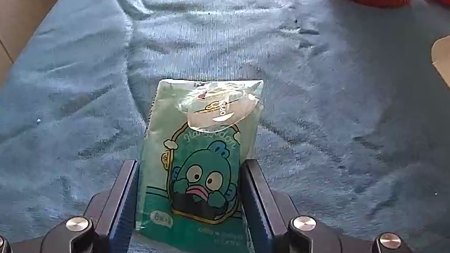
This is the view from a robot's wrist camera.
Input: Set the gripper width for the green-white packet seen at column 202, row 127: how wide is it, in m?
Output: 0.04m
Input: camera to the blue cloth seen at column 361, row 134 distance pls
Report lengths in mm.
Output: 181mm
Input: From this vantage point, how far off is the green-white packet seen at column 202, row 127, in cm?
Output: 12cm
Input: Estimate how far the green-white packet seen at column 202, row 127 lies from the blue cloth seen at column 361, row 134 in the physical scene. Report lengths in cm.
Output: 13cm
